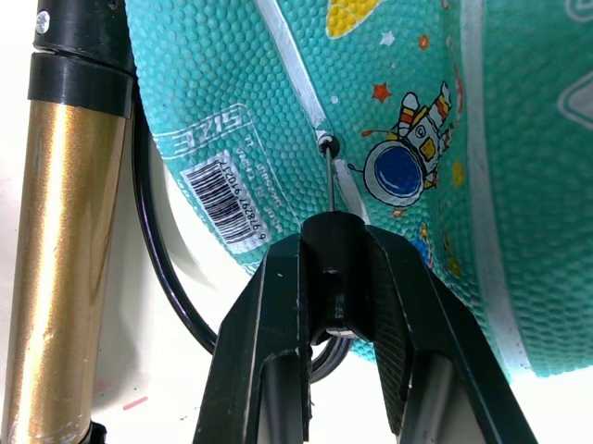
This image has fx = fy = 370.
**Can you estimate how far the bronze cylinder near (75, 143) is from the white barcode label near (217, 185)?**
~5.1 cm.

**Give the true size of the white barcode label along its longest axis.**
~3.1 cm.

**how wide the white barcode label is?**
~1.5 cm.

